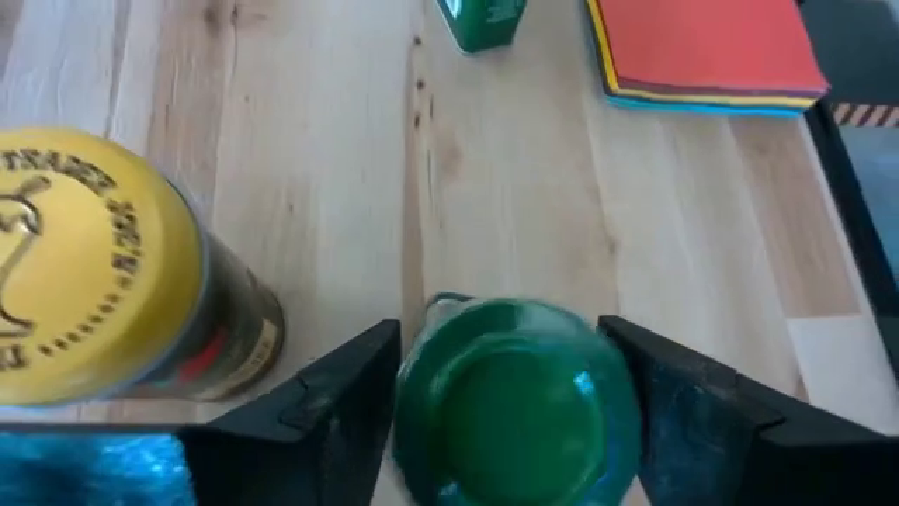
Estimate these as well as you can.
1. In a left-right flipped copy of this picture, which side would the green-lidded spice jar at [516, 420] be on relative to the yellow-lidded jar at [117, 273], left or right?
Left.
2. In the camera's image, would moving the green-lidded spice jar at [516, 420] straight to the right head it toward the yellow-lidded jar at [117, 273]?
No.
